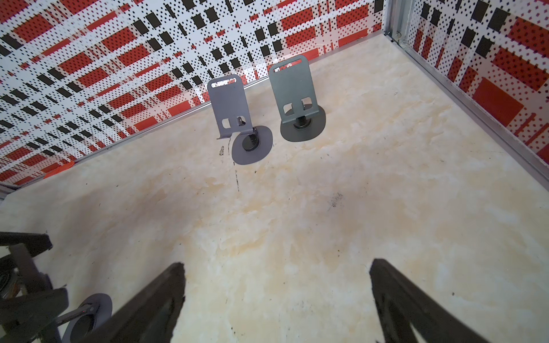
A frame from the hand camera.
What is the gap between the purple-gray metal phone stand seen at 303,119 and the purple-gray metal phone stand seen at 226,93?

about 2 cm

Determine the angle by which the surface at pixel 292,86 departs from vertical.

about 31°

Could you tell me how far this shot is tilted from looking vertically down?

about 37°

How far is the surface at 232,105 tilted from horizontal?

about 57°

